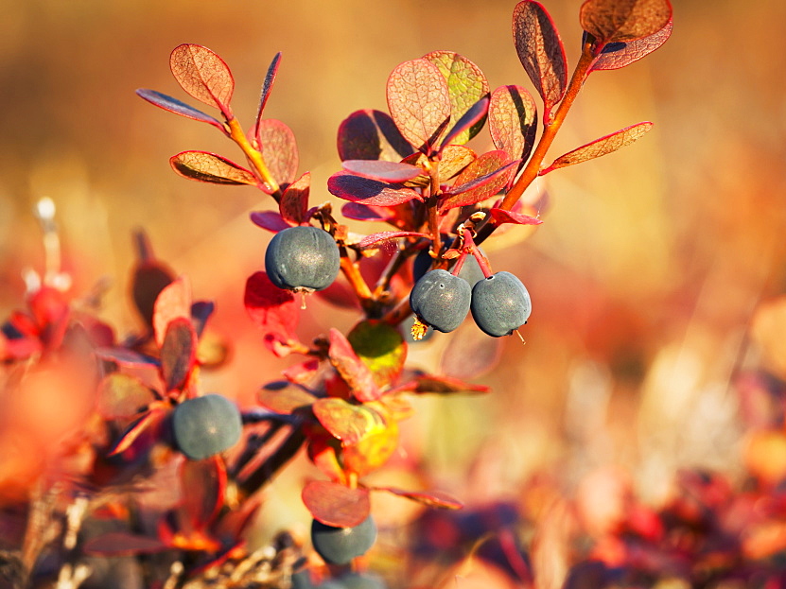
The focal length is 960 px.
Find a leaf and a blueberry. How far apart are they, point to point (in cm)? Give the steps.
Leaf: pixel (600, 147), depth ≈ 10.2 cm
Blueberry: pixel (302, 258), depth ≈ 10.2 cm
Offset across the image ≈ 3.4 cm
Depth offset = 10.2 - 10.2 = 0.0 cm
Distance = √(offset across the image² + depth offset²) = √(3.4² + 0.0²) = 3.4 cm
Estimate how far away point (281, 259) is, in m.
0.102
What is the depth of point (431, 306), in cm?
9.9
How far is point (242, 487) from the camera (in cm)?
13.6
